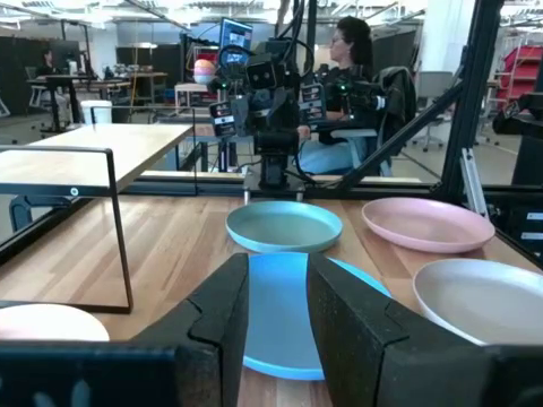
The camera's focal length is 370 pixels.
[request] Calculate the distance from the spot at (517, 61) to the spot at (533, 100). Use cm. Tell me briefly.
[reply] Approximately 398.9 cm.
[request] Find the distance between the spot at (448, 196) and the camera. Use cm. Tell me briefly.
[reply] Roughly 78.2 cm.
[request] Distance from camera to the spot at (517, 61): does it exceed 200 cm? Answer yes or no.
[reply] yes
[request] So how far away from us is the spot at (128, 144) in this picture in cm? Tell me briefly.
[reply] 51.5 cm or so.
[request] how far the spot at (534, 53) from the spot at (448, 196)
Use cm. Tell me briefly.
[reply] About 430.3 cm.
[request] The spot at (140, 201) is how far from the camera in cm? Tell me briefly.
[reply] It's roughly 71.9 cm from the lens.
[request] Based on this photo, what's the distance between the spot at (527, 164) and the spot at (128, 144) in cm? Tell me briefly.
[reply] I get 193.6 cm.
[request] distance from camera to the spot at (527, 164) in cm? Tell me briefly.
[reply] Depth: 181.7 cm.
